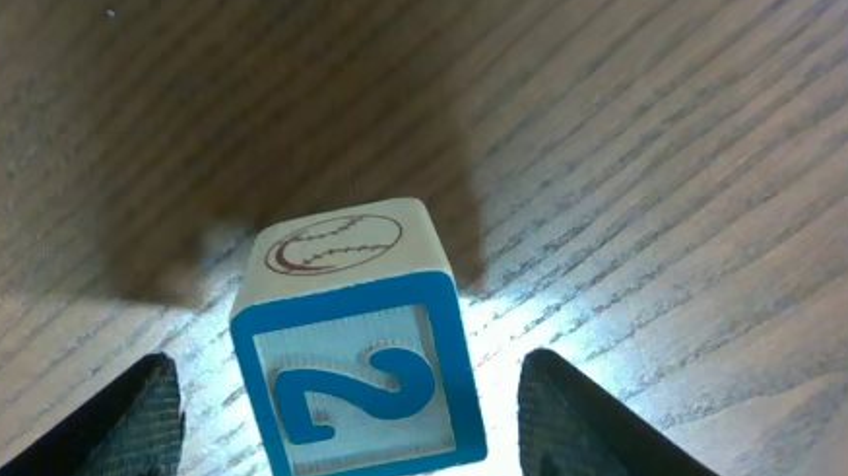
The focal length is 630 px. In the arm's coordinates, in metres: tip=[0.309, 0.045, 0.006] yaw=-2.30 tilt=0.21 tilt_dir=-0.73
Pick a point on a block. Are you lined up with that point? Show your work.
Block: pixel (344, 311)
Spot straight below the gripper: (340, 401)
Gap right in the image ≈ 0.000 m
Gap up in the image ≈ 0.021 m
Image right, in the arm's axes = (cos(yaw), sin(yaw)) = (cos(-2.30), sin(-2.30)) = (-0.666, -0.746)
Image up, in the arm's axes = (-sin(yaw), cos(yaw)) = (0.746, -0.666)
Move = gap right · image right + gap up · image up = 0.000 · (-0.666, -0.746) + 0.021 · (0.746, -0.666) = (0.016, -0.014) m
New position = tip + move = (0.309, 0.045) + (0.016, -0.014) = (0.325, 0.031) m
Distance to move = √(0.016² + (-0.014)²) = 0.021 m
Lined up (within 0.02 m)? 0.021 ≥ 0.02, so no
